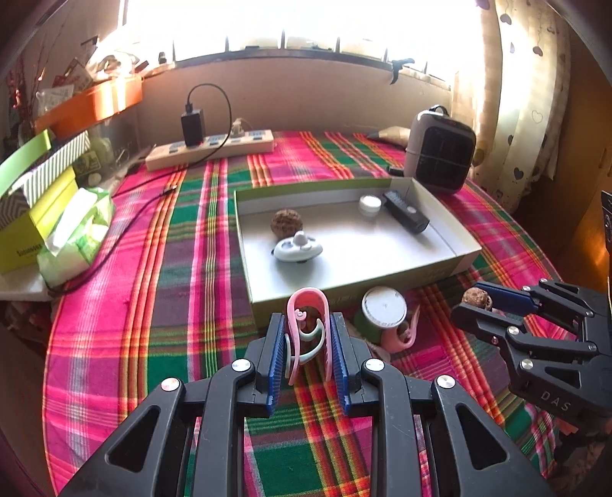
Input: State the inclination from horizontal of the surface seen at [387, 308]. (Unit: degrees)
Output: approximately 1°
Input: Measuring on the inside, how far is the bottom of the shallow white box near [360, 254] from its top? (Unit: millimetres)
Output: approximately 35 mm
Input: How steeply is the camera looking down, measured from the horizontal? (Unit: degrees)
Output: approximately 44°
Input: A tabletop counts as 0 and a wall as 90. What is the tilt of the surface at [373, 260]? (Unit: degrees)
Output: approximately 1°
